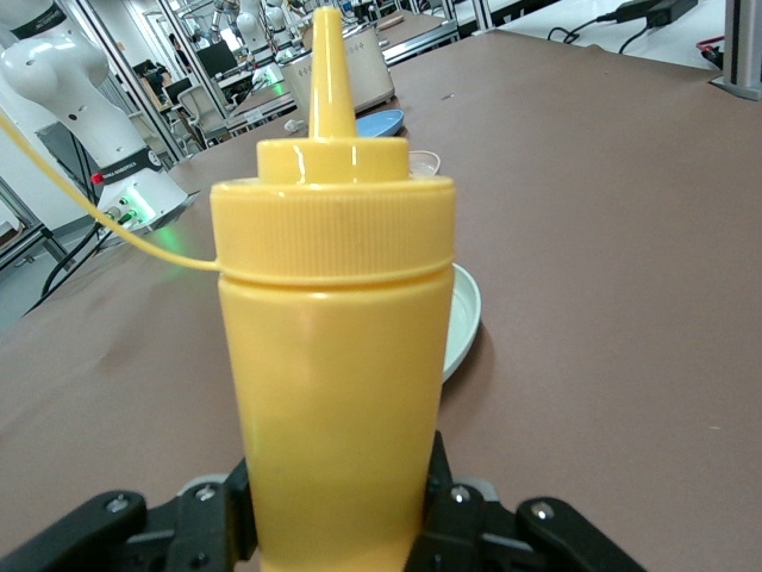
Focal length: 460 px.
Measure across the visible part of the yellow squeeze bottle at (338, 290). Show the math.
Actual span ≈ 4.6 cm
Endpoints: (219, 290), (451, 290)
Span in pixels = 451 − 219 = 232 px
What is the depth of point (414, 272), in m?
0.09
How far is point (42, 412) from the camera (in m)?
0.53
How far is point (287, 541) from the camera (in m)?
0.11
